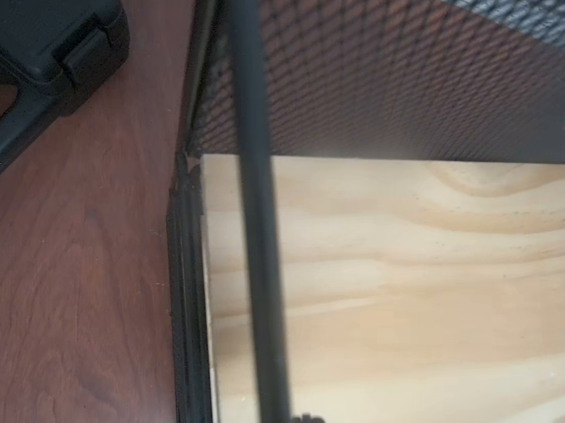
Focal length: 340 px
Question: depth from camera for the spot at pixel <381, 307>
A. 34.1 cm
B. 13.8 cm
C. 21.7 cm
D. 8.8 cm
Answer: B

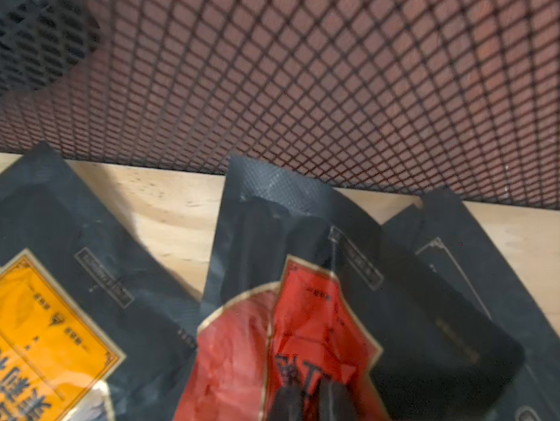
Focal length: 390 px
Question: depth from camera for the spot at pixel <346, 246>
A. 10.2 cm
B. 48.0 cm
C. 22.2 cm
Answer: A

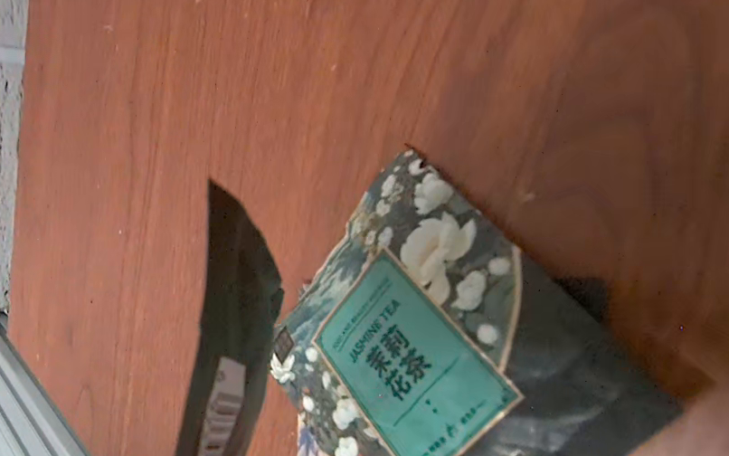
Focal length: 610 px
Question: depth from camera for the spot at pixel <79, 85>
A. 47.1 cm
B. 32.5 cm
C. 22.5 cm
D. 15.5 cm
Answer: B

